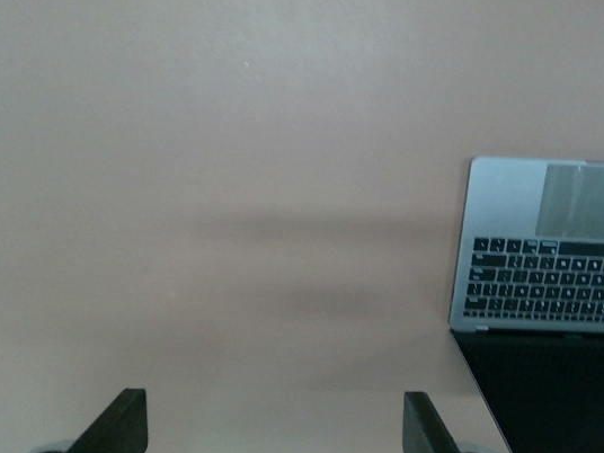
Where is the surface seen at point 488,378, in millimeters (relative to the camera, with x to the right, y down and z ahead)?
(194, 157, 447)

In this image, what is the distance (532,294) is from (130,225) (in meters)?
0.484

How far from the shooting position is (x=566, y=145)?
1.565ft

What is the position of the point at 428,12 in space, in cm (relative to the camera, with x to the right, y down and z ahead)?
(13.0, -21.8, 44.7)

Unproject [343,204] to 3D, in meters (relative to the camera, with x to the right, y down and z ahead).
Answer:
(0.047, -0.025, 0.498)

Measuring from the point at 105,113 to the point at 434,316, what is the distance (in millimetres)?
446

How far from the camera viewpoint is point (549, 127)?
0.473 meters

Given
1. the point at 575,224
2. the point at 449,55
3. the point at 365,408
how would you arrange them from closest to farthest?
the point at 449,55 → the point at 575,224 → the point at 365,408

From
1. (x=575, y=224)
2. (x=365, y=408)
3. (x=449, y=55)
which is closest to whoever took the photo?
(x=449, y=55)

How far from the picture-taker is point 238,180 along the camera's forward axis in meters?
0.493

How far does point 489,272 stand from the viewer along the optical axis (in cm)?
51.1

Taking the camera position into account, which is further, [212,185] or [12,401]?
[12,401]

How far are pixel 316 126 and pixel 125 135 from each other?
8.27 inches

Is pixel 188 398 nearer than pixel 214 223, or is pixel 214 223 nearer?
pixel 214 223

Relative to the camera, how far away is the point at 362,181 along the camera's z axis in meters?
0.491

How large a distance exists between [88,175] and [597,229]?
0.585 meters

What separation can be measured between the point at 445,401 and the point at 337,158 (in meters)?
0.345

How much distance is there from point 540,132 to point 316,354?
365mm

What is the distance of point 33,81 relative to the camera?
1.543 feet

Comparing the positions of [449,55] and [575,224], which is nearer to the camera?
[449,55]

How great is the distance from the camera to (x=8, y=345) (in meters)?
0.550

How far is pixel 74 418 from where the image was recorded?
0.576m

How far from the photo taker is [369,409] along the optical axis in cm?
56.3
